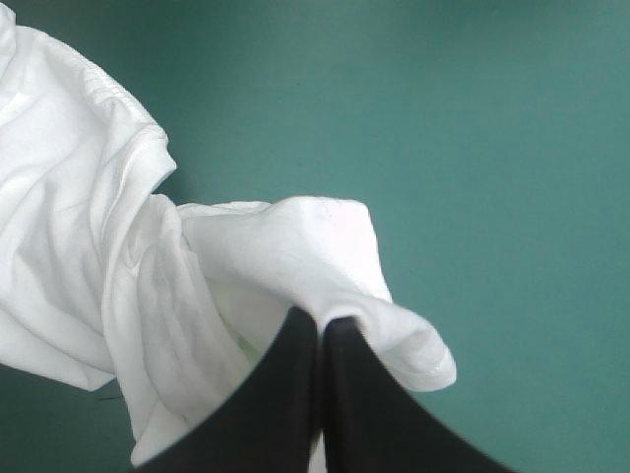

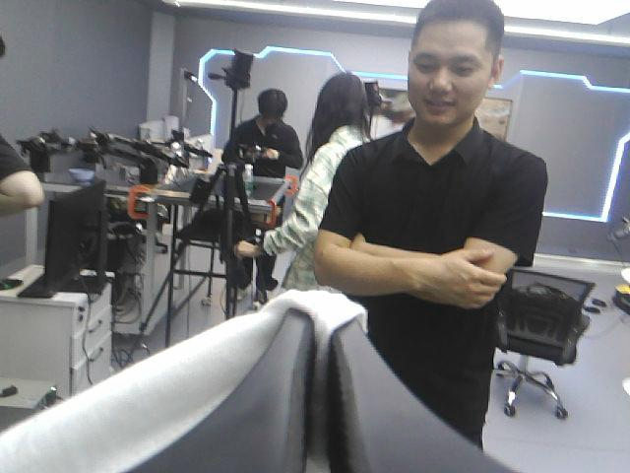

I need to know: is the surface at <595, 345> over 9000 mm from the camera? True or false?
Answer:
false
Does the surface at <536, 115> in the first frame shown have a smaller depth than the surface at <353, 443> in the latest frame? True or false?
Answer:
false
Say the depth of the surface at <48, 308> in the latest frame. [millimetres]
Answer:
2171 mm
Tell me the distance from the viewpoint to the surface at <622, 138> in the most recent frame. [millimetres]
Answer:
4389 mm
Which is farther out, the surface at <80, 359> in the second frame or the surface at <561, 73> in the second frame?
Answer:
the surface at <561, 73> in the second frame
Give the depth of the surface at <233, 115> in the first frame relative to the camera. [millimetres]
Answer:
352 mm
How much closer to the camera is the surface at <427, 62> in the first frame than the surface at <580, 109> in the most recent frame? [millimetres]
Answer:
4028 mm
